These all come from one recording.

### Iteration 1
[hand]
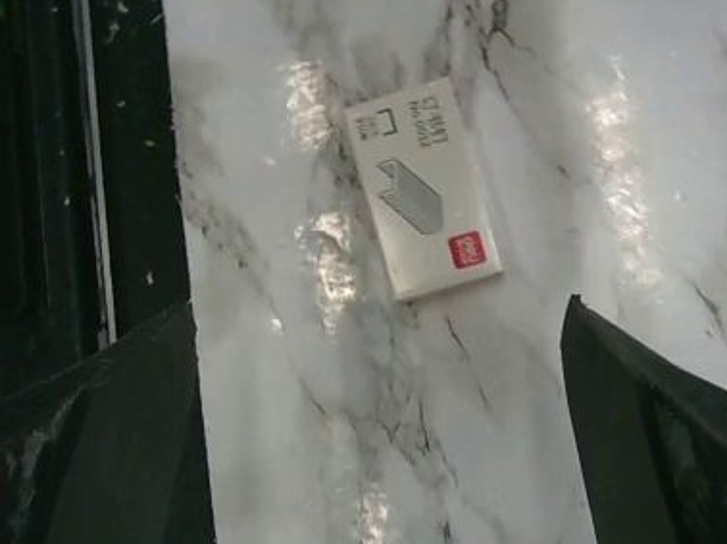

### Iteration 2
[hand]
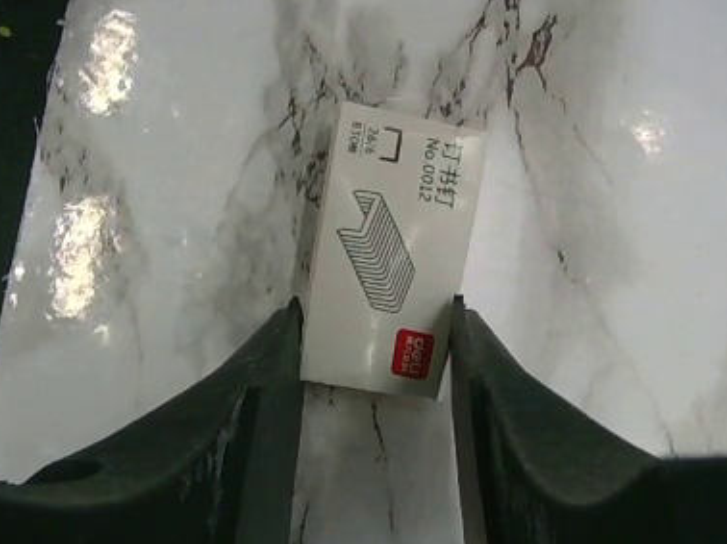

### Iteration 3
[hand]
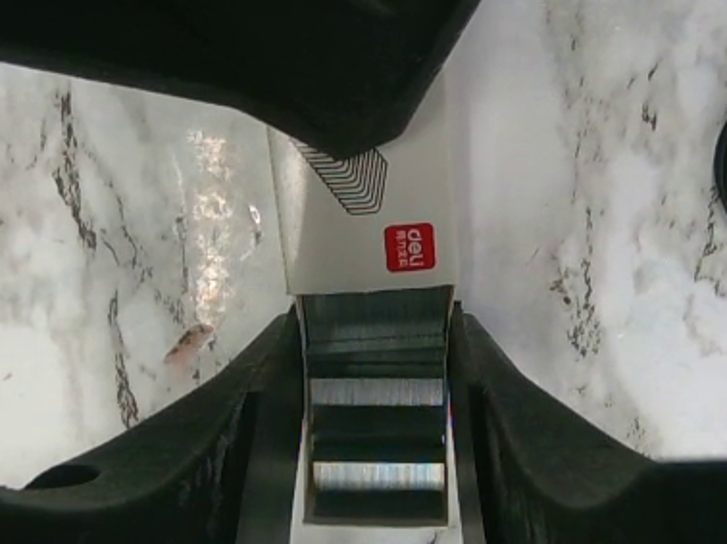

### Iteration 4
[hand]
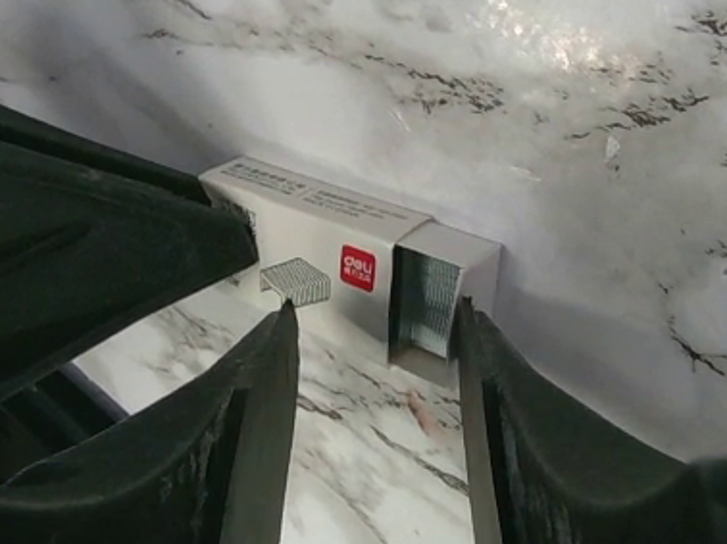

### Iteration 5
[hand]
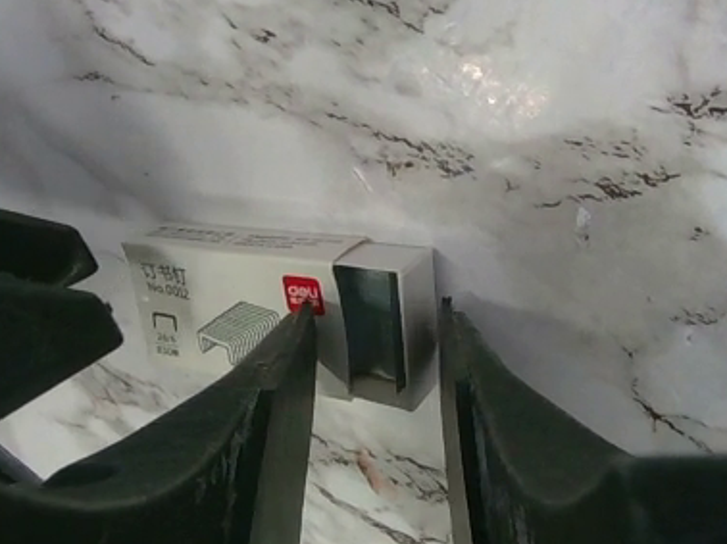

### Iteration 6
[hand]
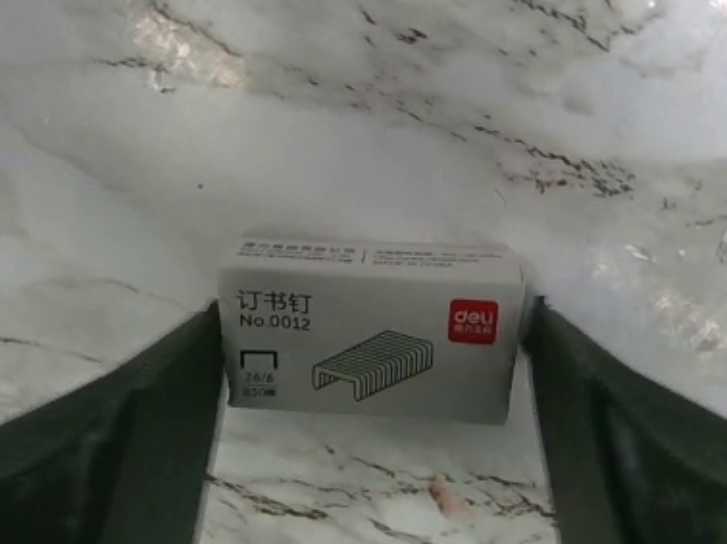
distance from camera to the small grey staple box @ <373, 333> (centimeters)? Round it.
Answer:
14
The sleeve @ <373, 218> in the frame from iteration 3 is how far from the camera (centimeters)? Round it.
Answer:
13
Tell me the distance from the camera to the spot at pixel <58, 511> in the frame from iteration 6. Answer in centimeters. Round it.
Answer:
8
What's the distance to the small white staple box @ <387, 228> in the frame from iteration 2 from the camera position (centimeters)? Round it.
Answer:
15
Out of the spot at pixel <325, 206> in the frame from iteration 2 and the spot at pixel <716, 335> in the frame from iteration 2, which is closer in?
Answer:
spot at pixel <325, 206> in the frame from iteration 2
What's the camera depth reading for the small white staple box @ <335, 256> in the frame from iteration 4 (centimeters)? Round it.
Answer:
16
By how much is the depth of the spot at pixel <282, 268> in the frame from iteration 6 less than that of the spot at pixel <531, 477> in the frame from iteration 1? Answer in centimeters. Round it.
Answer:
7
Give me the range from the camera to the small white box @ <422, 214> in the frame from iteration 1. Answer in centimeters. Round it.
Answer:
20
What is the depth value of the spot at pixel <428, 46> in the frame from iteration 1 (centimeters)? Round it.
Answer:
21
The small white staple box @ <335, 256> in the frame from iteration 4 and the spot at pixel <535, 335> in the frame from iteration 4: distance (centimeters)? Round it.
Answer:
4
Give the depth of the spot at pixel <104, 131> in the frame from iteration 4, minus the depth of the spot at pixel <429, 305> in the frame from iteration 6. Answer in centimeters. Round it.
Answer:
8
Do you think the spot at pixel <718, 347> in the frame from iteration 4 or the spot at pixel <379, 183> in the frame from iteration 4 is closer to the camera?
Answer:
spot at pixel <718, 347> in the frame from iteration 4
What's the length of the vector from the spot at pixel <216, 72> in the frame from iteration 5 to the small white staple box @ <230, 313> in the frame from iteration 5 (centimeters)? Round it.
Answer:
5
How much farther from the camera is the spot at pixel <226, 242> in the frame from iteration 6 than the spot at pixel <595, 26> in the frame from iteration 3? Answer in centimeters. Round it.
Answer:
2
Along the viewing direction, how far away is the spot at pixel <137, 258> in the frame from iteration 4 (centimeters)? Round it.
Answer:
16
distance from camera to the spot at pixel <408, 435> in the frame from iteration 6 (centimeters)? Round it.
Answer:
17
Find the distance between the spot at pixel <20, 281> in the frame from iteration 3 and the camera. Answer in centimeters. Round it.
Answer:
16
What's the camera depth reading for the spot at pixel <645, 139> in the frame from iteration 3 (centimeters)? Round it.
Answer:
14
